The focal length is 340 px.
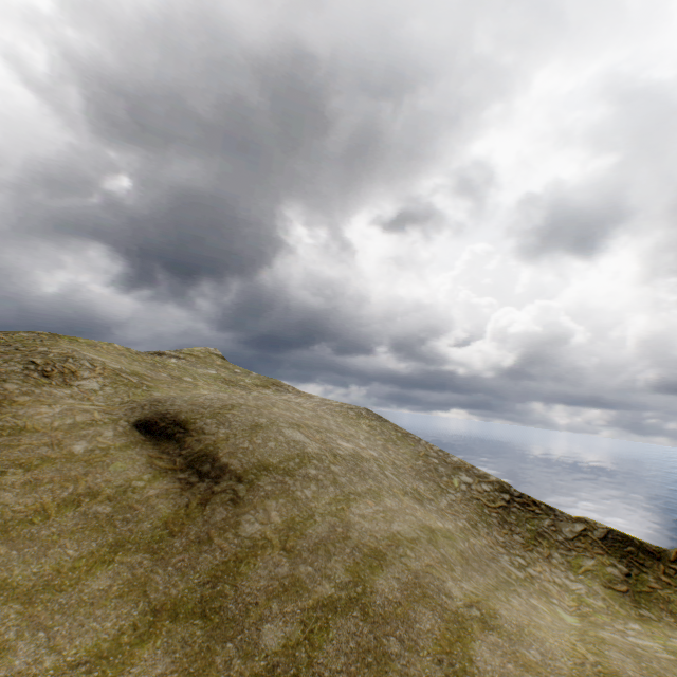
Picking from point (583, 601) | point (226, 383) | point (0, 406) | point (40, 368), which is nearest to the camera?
point (0, 406)

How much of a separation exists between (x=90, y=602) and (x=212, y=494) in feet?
16.3

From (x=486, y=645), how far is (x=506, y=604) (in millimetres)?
3715

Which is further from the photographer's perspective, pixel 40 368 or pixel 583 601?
pixel 40 368

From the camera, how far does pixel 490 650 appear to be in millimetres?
9375

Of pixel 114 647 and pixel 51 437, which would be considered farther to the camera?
pixel 51 437

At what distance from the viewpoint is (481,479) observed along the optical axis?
29.6m

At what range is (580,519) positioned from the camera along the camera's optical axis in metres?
26.4

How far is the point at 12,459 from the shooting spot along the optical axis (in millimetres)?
13312

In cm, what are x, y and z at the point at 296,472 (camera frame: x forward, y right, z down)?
(1623, -200, 642)

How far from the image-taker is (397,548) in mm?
12938

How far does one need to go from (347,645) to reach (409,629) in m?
1.95

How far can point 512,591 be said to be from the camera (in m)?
15.1

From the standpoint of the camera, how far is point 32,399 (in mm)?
18250

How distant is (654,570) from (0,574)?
34085mm

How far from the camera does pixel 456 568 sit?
13.7 meters

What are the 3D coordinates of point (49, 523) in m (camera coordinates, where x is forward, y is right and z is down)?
(11.02, -9.41, 6.01)

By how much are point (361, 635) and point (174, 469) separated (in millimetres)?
10283

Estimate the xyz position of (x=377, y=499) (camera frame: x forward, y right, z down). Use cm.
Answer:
(1719, 196, 819)

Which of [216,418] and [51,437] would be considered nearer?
[51,437]

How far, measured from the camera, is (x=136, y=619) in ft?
28.5

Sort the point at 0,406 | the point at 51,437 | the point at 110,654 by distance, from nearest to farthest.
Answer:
1. the point at 110,654
2. the point at 51,437
3. the point at 0,406

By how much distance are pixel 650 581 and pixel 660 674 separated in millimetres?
17251
